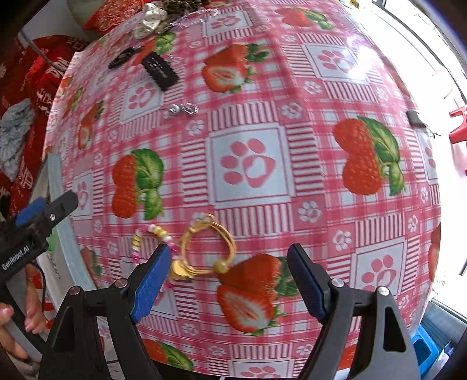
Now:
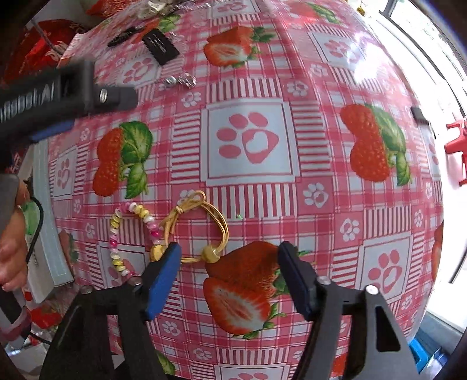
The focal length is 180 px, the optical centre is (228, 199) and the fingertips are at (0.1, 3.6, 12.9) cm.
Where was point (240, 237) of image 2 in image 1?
[245, 251]
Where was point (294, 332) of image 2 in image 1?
[296, 329]
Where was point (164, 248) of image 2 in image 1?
[181, 262]
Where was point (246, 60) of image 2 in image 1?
[243, 84]
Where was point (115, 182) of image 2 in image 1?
[133, 206]
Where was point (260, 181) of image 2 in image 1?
[260, 202]
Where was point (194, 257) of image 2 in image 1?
[208, 269]
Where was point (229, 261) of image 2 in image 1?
[237, 271]
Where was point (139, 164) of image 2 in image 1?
[154, 189]
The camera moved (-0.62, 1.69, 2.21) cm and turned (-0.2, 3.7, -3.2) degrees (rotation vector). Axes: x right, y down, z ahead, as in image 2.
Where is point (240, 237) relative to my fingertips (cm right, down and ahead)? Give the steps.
Same point in image 1: (245, 251)
Lens distortion: small
Without the rotation = (245, 251) rotated by (0.2, -3.7, 3.2) degrees = (230, 251)
Disparity in y = 251 - 237 = 14 px
Pixels from centre = 251 - 199 = 52 px
Depth = (focal length * move down - pixels from centre * move ahead) / disparity = (180 * 1.69 - 52 * 2.21) / 14 = (304.2 - 114.92) / 14 = 189.28 / 14 = 13.5 cm
Right of the camera = (x - centre x) * depth / focal length = (240 - 228) * 13.5 / 180 = 0.9 cm
Down from the camera = (y - centre y) * depth / focal length = (237 - 199) * 13.5 / 180 = 2.9 cm
From the fingertips = (right, down, depth) - fingertips = (0.9, 2.9, 13.5) - (0.1, 3.6, 12.9) = (0.8, -0.7, 0.6) cm
Between the fingers? maybe
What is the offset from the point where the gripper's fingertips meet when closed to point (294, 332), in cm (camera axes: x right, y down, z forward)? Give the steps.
Same point in image 1: (296, 329)
Lens distortion: significant, but it mostly cancels in the depth
Without the rotation = (296, 329) rotated by (0.2, -3.7, 3.2) degrees = (276, 329)
Disparity in x = 276 - 294 = -18 px
Pixels from centre = 276 - 228 = 48 px
Depth = (focal length * move right - pixels from centre * move ahead) / disparity = (180 * (-0.62) - 48 * 2.21) / (-18) = (-111.6 - 106.08) / (-18) = -217.68 / (-18) = 12.1 cm
Right of the camera: about 5.9 cm
Down from the camera: about 12.0 cm
From the fingertips = (right, down, depth) - fingertips = (5.9, 12.0, 12.1) - (0.1, 3.6, 12.9) = (5.8, 8.4, -0.8) cm
Between the fingers? no
